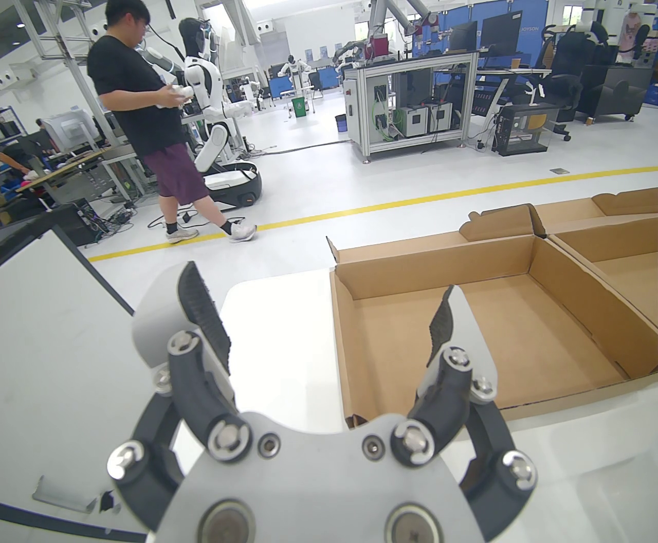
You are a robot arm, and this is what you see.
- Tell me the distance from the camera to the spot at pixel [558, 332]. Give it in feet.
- 1.0 feet.
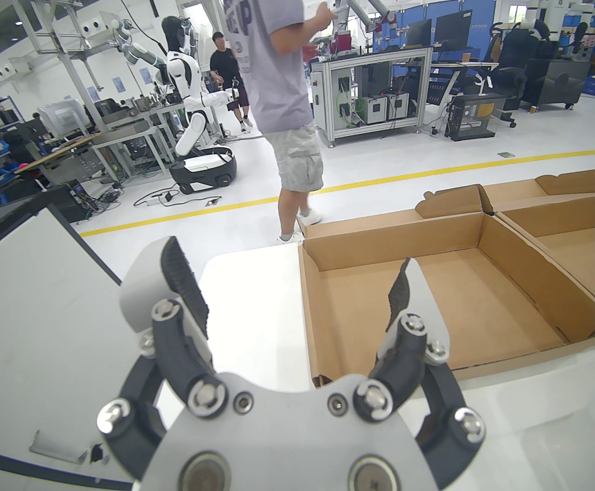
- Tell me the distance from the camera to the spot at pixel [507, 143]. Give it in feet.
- 7.2 feet.
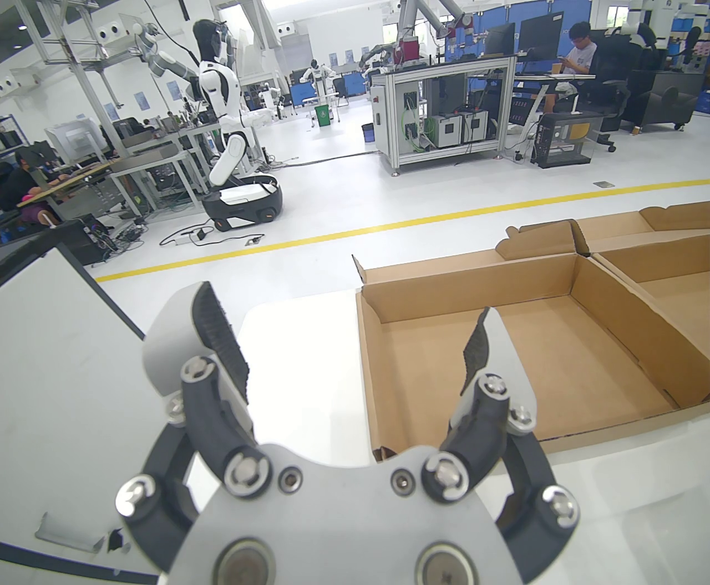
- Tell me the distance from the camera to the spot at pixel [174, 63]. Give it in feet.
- 7.6 feet.
